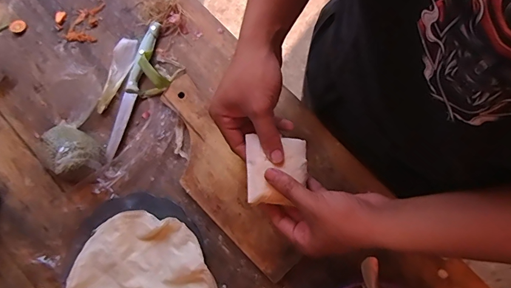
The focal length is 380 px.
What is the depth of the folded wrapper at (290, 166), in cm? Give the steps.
Edges: (282, 137), (282, 205)
Actual size across the view ≈ 7.6 cm
Size in pixels = 205 − 137 = 68 px
Depth = focal length × actual size / size in pixels = 380 × 7.6 / 68 = 42.5 cm
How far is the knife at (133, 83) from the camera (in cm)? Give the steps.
Edges: (155, 21), (106, 162)
Actual size across the view ≈ 21.9 cm
Size in pixels = √((155 − 106)² + (162 − 21)²) = 149 px
Depth = focal length × actual size / size in pixels = 380 × 21.9 / 149 = 55.9 cm
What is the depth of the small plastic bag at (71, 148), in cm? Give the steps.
Edges: (43, 148), (101, 148)
Actual size across the view ≈ 7.9 cm
Size in pixels = 101 − 43 = 58 px
Depth = focal length × actual size / size in pixels = 380 × 7.9 / 58 = 51.8 cm
